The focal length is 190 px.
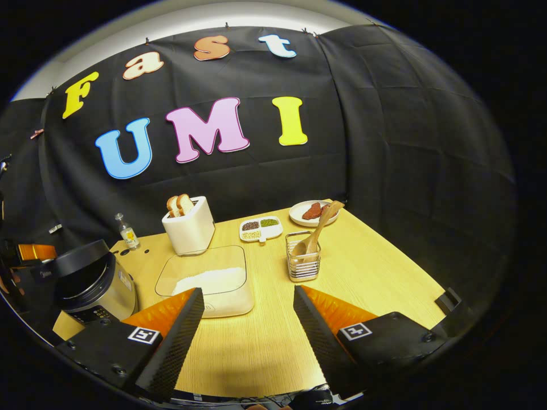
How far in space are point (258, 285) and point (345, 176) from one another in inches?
36.41

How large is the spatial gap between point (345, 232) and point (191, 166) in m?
0.722

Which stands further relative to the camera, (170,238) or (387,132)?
(387,132)

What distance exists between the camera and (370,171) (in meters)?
0.943

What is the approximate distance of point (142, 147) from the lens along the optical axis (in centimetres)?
66.0

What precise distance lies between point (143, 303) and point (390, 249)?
0.727m

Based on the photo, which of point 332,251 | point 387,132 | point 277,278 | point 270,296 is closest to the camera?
point 270,296

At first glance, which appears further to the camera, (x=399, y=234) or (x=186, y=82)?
(x=399, y=234)

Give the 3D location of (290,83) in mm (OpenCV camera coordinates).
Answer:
(128, -762, 801)

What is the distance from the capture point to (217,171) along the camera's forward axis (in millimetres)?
823

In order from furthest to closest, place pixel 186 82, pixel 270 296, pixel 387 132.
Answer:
pixel 387 132 → pixel 186 82 → pixel 270 296

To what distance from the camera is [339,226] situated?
62.2 centimetres

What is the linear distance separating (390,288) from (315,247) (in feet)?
0.735

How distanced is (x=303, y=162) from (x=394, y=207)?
0.588 m

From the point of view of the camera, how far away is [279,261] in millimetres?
497

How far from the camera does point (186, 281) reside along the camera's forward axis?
424 millimetres

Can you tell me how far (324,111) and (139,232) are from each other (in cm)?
129.7

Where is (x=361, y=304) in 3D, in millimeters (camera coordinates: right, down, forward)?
(195, 232, 298)

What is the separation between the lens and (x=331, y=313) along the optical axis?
90 mm

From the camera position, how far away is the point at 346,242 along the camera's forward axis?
1.720ft

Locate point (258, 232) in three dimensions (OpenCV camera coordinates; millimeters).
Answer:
(-54, 114, 659)

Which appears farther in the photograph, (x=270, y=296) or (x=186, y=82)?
(x=186, y=82)

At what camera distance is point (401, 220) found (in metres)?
0.833
